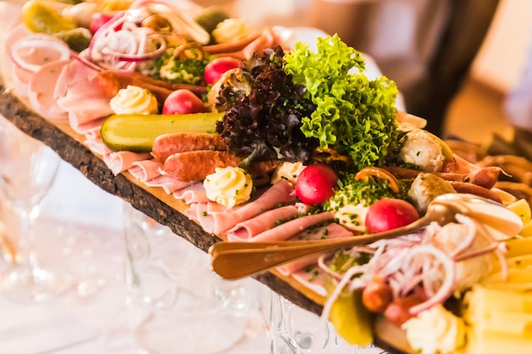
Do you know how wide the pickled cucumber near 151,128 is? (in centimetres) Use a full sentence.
To grasp the pickled cucumber near 151,128, the gripper must open about 3.3 centimetres.

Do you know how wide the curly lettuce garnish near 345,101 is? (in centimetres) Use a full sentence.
To grasp the curly lettuce garnish near 345,101, the gripper must open about 8.7 centimetres.

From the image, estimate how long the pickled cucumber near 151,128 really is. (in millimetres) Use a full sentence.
Along its longest axis, the pickled cucumber near 151,128 measures 115 millimetres.

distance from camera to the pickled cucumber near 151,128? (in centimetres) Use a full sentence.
From the lens, the pickled cucumber near 151,128 is about 92.6 centimetres away.

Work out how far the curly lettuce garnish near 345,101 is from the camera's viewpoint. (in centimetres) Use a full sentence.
Seen from the camera, the curly lettuce garnish near 345,101 lies at a depth of 84.8 centimetres.

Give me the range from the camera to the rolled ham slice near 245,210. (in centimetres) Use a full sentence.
From where the picture was taken, the rolled ham slice near 245,210 is about 84.0 centimetres away.

